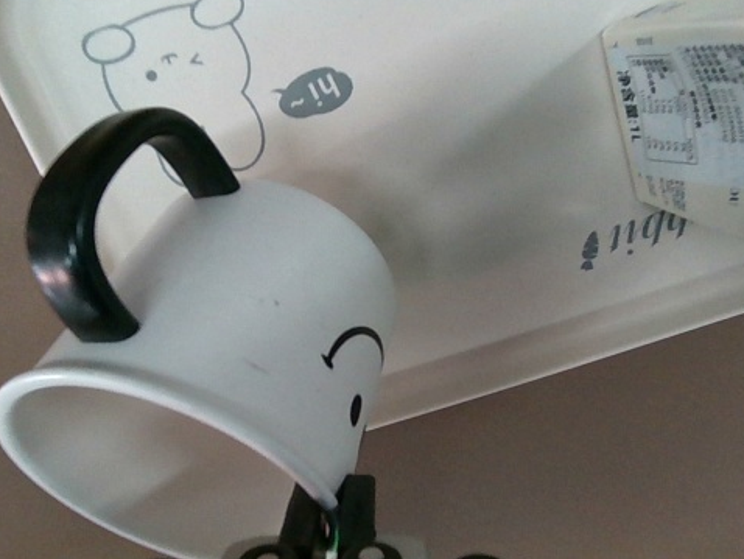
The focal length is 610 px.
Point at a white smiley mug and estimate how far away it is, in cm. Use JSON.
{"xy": [207, 383], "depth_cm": 12.2}
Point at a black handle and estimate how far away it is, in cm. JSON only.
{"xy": [66, 263], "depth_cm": 11.5}
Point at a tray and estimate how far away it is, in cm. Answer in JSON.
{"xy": [394, 58], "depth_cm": 22.3}
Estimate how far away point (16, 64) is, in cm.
21.1
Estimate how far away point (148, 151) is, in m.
0.23
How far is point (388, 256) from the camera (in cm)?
25.1
